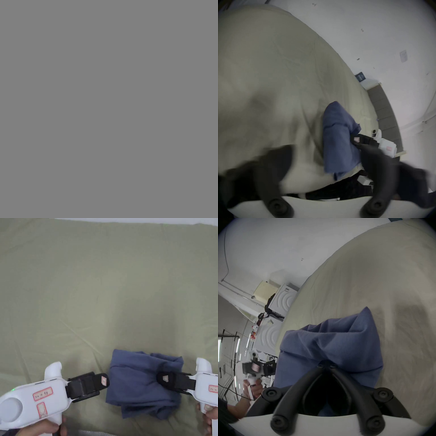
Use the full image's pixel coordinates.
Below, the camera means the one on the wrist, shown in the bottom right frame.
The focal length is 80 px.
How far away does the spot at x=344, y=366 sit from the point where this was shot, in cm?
The spot at x=344, y=366 sits about 8.0 centimetres away.
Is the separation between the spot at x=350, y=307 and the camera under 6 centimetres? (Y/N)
N
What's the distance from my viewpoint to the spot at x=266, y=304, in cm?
Looks like 136.0 centimetres.
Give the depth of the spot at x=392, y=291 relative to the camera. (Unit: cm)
Estimated at 7.7 centimetres.
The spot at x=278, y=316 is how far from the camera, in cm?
About 119.5 centimetres.
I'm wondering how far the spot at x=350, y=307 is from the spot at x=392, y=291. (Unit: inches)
Roughly 2.8 inches in a straight line.
